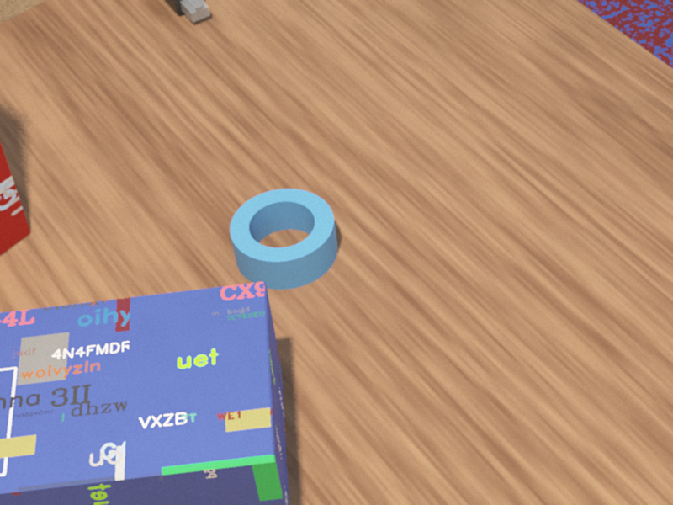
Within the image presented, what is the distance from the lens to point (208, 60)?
84.3 cm

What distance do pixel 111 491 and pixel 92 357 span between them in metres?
0.065

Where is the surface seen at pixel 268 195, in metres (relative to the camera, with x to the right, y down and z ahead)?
(-0.033, -0.028, 0.729)

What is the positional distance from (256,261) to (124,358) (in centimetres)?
11.0

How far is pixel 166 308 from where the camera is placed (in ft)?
2.061

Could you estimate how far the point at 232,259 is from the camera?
0.727m

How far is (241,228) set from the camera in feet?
2.344

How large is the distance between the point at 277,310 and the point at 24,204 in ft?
0.525

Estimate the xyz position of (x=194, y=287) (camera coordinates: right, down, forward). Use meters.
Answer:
(-0.068, 0.017, 0.716)

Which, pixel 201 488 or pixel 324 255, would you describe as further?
pixel 324 255

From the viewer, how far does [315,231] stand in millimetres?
708

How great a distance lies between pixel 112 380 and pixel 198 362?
35 millimetres

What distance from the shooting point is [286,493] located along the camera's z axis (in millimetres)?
609

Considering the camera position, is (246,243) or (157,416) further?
(246,243)

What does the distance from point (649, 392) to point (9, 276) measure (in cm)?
31.4

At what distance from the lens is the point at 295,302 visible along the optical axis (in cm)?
70.3

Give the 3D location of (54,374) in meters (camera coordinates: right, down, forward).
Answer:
(-0.115, 0.050, 0.608)

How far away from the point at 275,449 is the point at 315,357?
0.346ft

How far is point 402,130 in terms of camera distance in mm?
784

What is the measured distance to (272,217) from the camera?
2.399ft

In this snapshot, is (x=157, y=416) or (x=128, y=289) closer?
(x=157, y=416)
